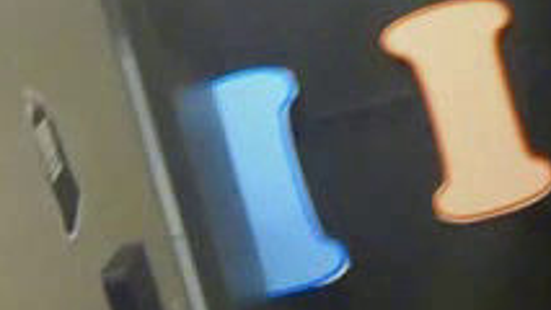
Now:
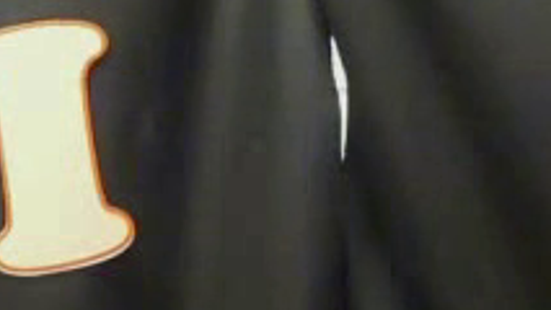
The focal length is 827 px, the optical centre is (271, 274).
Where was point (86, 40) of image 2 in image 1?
[491, 13]
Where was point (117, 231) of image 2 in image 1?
[542, 177]
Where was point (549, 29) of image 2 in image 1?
out of view
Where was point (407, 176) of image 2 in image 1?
out of view
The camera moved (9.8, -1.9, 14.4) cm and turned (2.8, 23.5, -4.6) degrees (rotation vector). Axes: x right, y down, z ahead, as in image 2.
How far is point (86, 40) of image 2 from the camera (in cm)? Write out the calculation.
Match in image 1: (491, 13)
Lens distortion: too large to triangulate
Depth ~ 87.2 cm
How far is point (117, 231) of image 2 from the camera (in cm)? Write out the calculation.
Match in image 1: (542, 177)
Lens distortion: too large to triangulate
Depth ~ 92.0 cm
